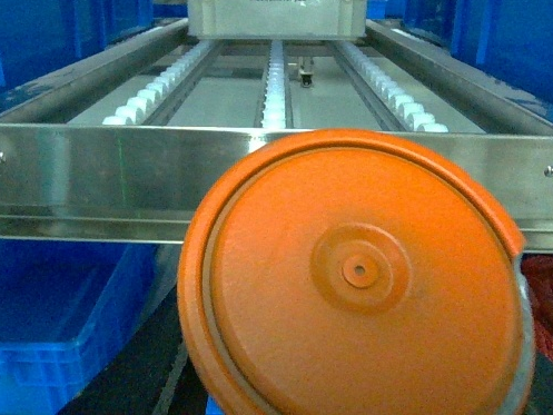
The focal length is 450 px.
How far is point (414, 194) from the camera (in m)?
0.07
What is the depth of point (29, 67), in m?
0.51
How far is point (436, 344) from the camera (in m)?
0.06
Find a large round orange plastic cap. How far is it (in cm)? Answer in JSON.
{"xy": [348, 287], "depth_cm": 6.3}
